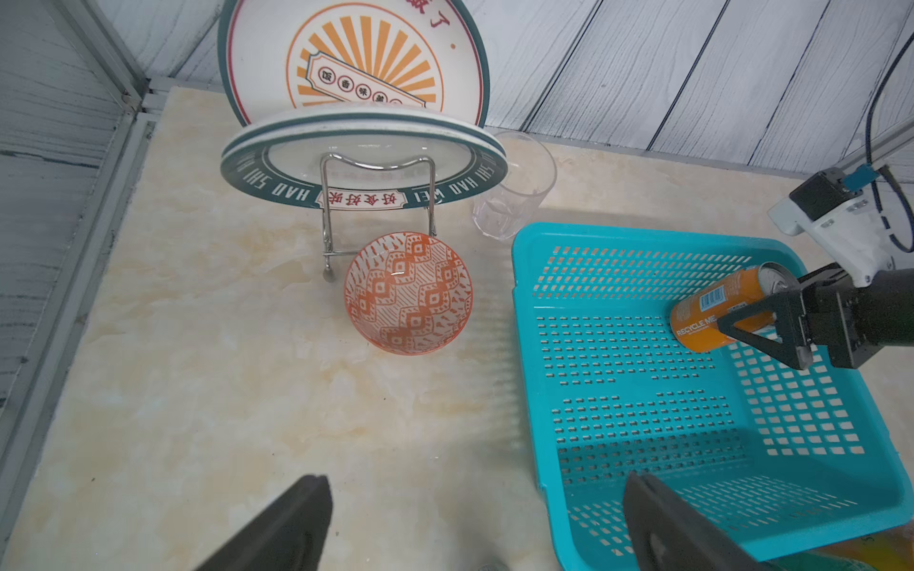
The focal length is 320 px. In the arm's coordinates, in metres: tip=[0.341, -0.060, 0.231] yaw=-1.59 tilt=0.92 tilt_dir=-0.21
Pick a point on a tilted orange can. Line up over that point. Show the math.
Tilted orange can: at (707, 316)
Where the gripper would land: (411, 467)
Offset right in the picture: about 0.311 m
Offset up in the picture: about 0.140 m
Picture right, in the arm's axes = (cos(yaw), sin(yaw)) = (cos(-1.59), sin(-1.59)) = (-0.019, -1.000)
Picture up, in the arm's axes = (-sin(yaw), cos(yaw)) = (1.000, -0.019)
Move = offset right * picture right + offset up * picture up = 0.311 * (-0.019, -1.000) + 0.140 * (1.000, -0.019) = (0.134, -0.314) m
Target = tip + move = (0.341, -0.060) + (0.134, -0.314) = (0.475, -0.374) m
Length of the move = sqrt(0.134^2 + (-0.314)^2) = 0.341 m
Lined up already (within 0.02 m)? 0.341 >= 0.02, so no
